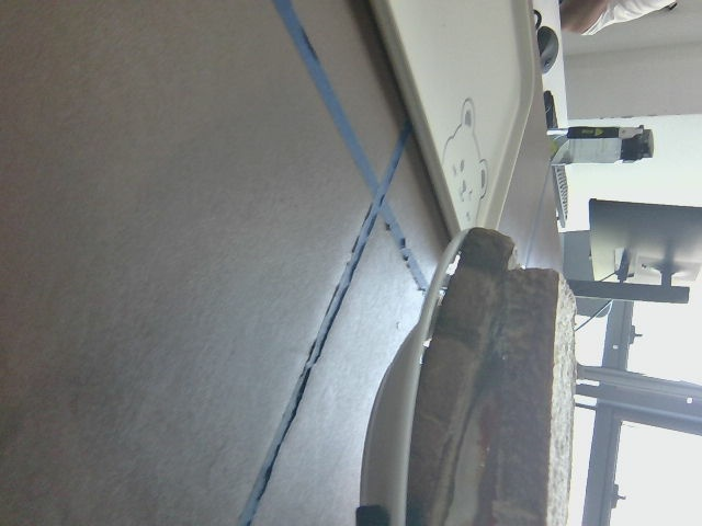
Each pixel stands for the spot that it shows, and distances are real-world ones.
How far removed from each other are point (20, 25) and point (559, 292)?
0.169 metres

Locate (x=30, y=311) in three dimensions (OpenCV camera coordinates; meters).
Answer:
(-0.083, 0.012, 0.131)

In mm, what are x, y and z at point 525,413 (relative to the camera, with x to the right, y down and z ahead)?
(51, 44, 150)

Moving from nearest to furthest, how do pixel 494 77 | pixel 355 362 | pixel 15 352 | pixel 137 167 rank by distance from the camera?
pixel 15 352 → pixel 137 167 → pixel 355 362 → pixel 494 77

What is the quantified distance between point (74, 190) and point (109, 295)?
0.032 metres

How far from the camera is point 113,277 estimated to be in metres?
0.151

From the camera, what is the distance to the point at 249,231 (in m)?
0.201

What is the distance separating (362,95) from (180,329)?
157 mm

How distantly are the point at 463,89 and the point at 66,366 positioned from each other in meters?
0.349

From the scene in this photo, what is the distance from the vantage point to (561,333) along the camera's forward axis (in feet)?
0.542

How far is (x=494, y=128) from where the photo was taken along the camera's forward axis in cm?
48.6

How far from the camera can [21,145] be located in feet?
0.413

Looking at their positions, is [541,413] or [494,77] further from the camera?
[494,77]

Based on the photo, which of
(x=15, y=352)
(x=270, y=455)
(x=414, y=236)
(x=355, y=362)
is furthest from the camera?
(x=414, y=236)

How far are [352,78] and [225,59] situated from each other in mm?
90

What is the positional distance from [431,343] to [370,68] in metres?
0.165

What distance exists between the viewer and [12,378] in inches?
5.08

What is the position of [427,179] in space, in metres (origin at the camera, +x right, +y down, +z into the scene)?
(0.053, -0.060, 0.355)

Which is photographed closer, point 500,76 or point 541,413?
point 541,413

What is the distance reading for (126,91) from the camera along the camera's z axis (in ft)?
0.490

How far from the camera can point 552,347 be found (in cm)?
15.7

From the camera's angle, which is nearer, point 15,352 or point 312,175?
point 15,352

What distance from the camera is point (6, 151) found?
123 mm
